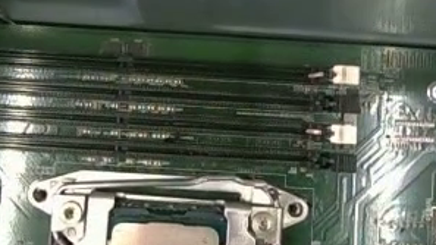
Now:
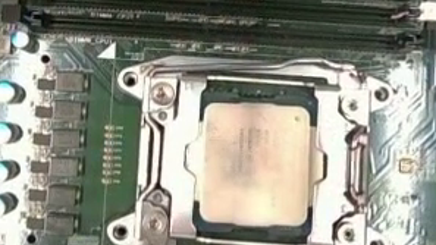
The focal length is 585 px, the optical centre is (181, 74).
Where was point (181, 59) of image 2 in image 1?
[91, 174]
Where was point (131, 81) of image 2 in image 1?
[41, 195]
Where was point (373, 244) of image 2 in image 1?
out of view
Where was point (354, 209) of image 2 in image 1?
out of view
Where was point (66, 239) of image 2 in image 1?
out of view
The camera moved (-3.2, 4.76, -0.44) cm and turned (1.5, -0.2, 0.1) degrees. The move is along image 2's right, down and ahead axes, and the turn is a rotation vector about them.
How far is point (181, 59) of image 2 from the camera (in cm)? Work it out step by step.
In image 1: (91, 174)
Lens distortion: small
With the camera's turn undone = (91, 174) rotated by (-1.5, 0.2, -0.1) degrees = (93, 190)
Parallax in y = 190 - 59 = 131 px
Pixels from centre = 190 - 74 = 116 px
Depth = (focal length * move down - pixels from centre * move ahead) / parallax = (585 * 4.76 - 116 * (-0.44)) / 131 = (2784.6 - (-51.04)) / 131 = 2835.64 / 131 = 21.6 cm
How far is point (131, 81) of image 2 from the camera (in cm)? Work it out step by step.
In image 1: (41, 195)
Lens distortion: small
With the camera's turn undone = (41, 195) rotated by (-1.5, 0.2, -0.1) degrees = (43, 211)
Parallax in y = 211 - 81 = 130 px
Pixels from centre = 211 - 74 = 137 px
Depth = (focal length * move down - pixels from centre * move ahead) / parallax = (585 * 4.76 - 137 * (-0.44)) / 130 = (2784.6 - (-60.28)) / 130 = 2844.88 / 130 = 21.9 cm
